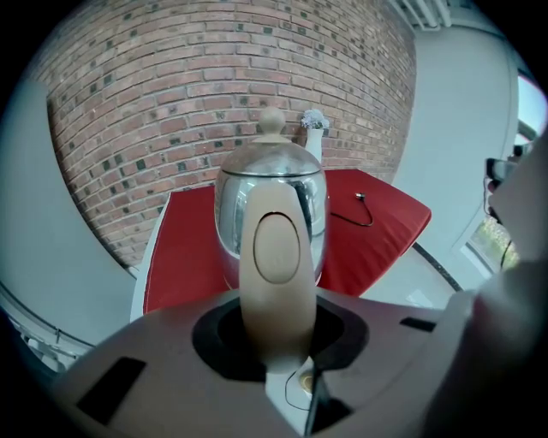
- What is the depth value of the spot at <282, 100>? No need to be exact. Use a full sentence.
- Measured from the camera, the spot at <282, 100> is 45cm away.
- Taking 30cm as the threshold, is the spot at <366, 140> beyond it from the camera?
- Yes
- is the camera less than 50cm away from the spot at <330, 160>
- No
